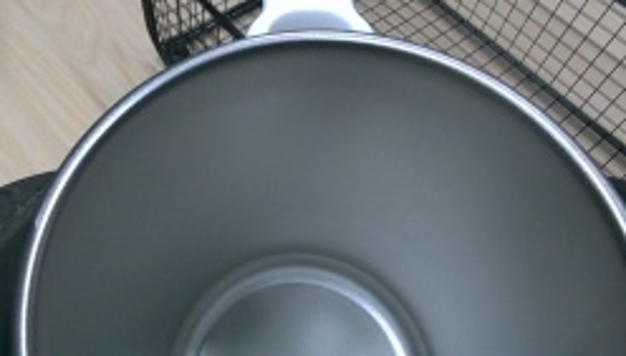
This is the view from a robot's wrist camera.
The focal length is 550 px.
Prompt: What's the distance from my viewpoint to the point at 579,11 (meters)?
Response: 0.431

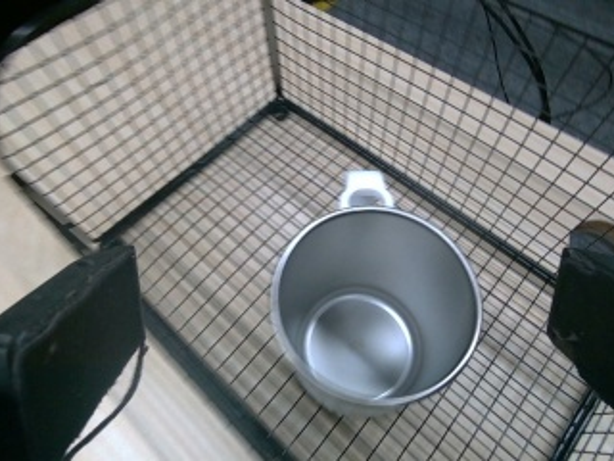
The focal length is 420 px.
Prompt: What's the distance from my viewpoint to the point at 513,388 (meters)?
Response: 0.252

